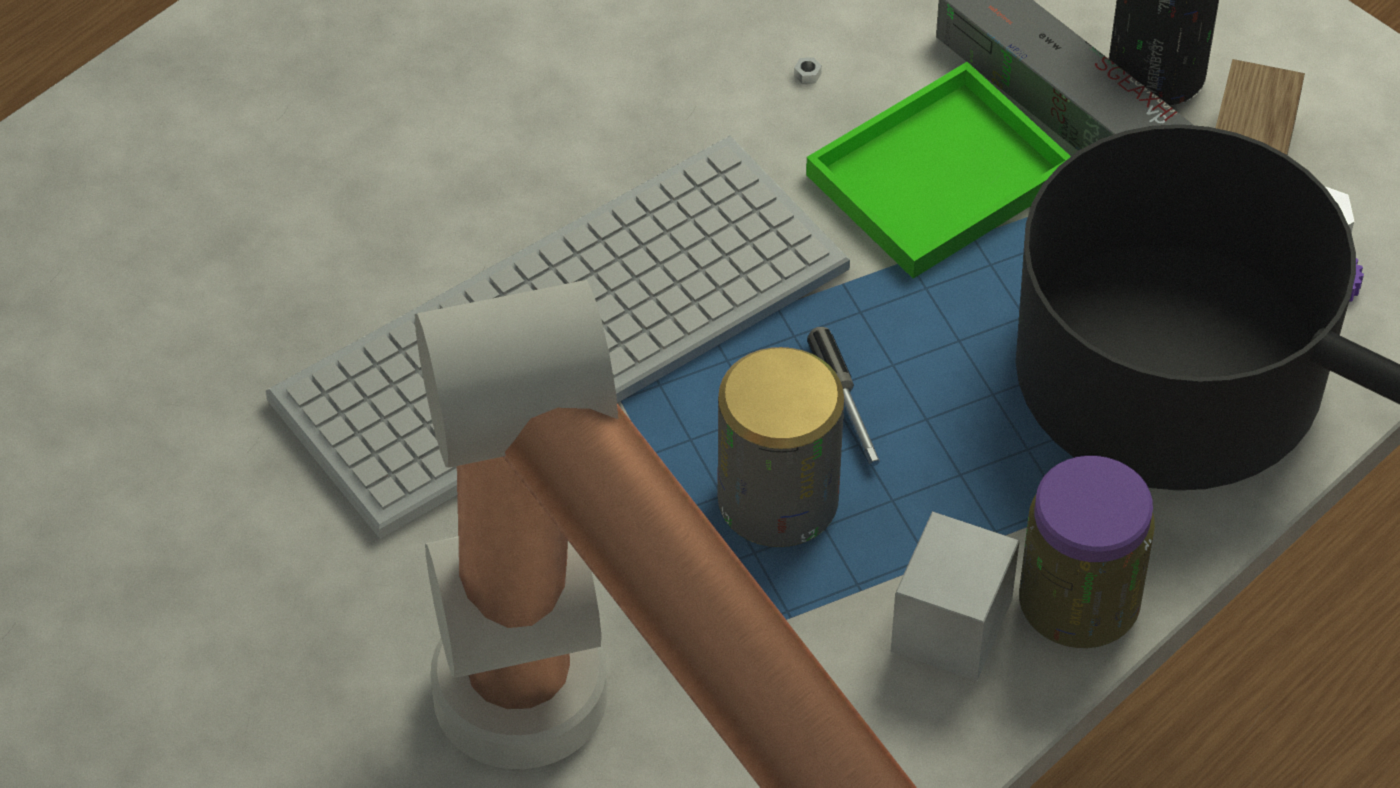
What depth does the camera see the jar at 1086,552 at? No need to be exact.
About 2.0 meters.
Between the can at 779,446 and the point at 316,427, what's the distance? No need to be exact.
About 0.3 meters.
Please report the distance between the lens and the box at 1049,69. No need to be exact.
About 2.3 meters.
